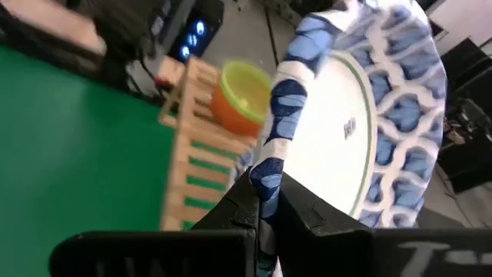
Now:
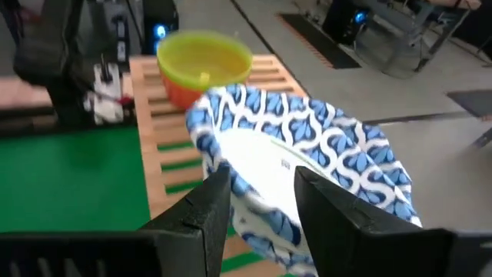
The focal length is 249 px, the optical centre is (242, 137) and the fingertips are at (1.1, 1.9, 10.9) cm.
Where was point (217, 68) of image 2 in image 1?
[254, 101]
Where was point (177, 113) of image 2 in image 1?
[212, 121]
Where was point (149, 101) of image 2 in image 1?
[195, 101]
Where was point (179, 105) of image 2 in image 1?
[215, 115]
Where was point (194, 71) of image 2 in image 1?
[239, 95]
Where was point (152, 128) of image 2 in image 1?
[190, 124]
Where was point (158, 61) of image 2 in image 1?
[221, 76]
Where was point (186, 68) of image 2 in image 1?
[236, 90]
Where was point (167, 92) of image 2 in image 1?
[212, 101]
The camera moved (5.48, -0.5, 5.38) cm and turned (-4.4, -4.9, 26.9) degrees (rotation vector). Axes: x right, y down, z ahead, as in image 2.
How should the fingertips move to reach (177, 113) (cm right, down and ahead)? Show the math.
In image 1: (212, 121)
Lens distortion: small
Corrected for the turn = (212, 121) rotated by (4.4, 4.9, -26.9) degrees = (224, 113)
Disparity in x = 224 - 177 = 47 px
Pixels from centre = 224 - 242 = -18 px
Depth = (focal length * move right - pixels from centre * move ahead) / disparity = (249 * 5.48 - (-18) * 5.38) / 47 = (1364.52 - (-96.84)) / 47 = 1461.36 / 47 = 31.1 cm
Right of the camera = (x - centre x) * depth / focal length = (177 - 242) * 31.1 / 249 = -8.1 cm
Down from the camera = (y - centre y) * depth / focal length = (113 - 137) * 31.1 / 249 = -3.0 cm
From the fingertips = (right, down, depth) - fingertips = (-8.1, -3.0, 31.1) - (1.1, 1.9, 10.9) = (-9.2, -4.9, 20.2) cm
Would the fingertips close on that exact spot? no
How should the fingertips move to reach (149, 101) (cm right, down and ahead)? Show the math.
In image 1: (195, 101)
Lens distortion: small
Corrected for the turn = (195, 101) rotated by (4.4, 4.9, -26.9) degrees = (200, 103)
Disparity in x = 200 - 149 = 51 px
Pixels from centre = 200 - 242 = -42 px
Depth = (focal length * move right - pixels from centre * move ahead) / disparity = (249 * 5.48 - (-42) * 5.38) / 51 = (1364.52 - (-225.96)) / 51 = 1590.48 / 51 = 31.2 cm
Right of the camera = (x - centre x) * depth / focal length = (149 - 242) * 31.2 / 249 = -11.7 cm
Down from the camera = (y - centre y) * depth / focal length = (101 - 137) * 31.2 / 249 = -4.5 cm
From the fingertips = (right, down, depth) - fingertips = (-11.7, -4.5, 31.2) - (1.1, 1.9, 10.9) = (-12.8, -6.4, 20.3) cm
Would the fingertips close on that exact spot? no
